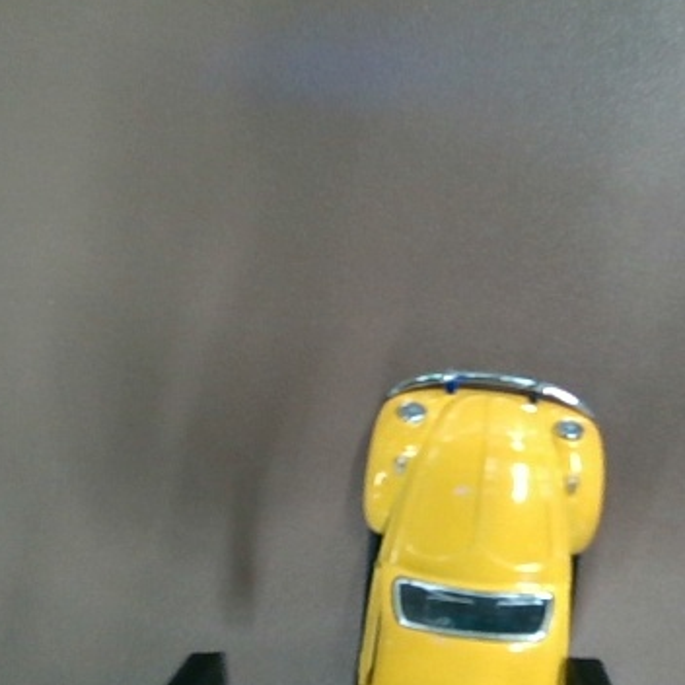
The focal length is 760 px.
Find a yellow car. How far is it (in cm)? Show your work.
Location: (485, 468)
Edge pixels: (364, 617), (568, 632)
Span in the image = √((568 − 364)² + (632 − 617)²) = 205 px
Real span ≈ 3.9 cm
Distance = focal length × real span / span in the image = 760 × 3.9 / 205 = 14.5 cm
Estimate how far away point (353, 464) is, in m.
0.168
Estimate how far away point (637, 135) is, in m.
0.155
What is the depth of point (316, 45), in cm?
15.3
